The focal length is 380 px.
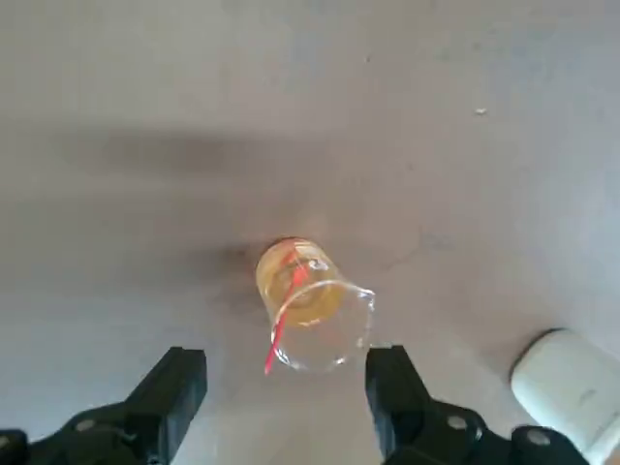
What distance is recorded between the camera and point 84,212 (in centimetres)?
28.7

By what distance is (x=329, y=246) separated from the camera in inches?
14.10

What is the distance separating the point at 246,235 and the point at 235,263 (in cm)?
2.8

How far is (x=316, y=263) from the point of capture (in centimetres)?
29.4

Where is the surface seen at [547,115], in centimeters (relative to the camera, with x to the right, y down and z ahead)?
(23.6, -12.2, 37.4)

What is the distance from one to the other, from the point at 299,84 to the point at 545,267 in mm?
369

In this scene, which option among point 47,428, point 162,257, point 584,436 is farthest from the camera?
point 584,436

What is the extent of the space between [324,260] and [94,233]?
0.18 metres

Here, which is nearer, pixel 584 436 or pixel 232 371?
pixel 232 371

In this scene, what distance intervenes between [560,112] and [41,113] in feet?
1.50

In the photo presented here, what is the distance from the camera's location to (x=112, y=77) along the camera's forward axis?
26.0 cm

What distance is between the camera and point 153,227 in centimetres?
30.5

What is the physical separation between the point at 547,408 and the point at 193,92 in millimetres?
520

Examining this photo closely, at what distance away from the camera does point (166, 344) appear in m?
0.35

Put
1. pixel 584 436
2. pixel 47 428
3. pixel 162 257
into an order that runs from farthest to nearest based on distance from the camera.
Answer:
pixel 584 436, pixel 47 428, pixel 162 257

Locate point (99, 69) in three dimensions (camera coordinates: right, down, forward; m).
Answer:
(-0.147, -0.115, 0.256)

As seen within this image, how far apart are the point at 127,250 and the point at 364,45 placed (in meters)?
0.26

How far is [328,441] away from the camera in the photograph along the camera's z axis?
18.03 inches

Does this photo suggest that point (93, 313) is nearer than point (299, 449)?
Yes

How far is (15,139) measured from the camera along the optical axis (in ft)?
0.84

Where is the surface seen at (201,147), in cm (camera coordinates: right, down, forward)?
(-8.7, -7.0, 29.4)

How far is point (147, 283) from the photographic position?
321 millimetres

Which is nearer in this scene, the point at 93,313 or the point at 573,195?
the point at 93,313
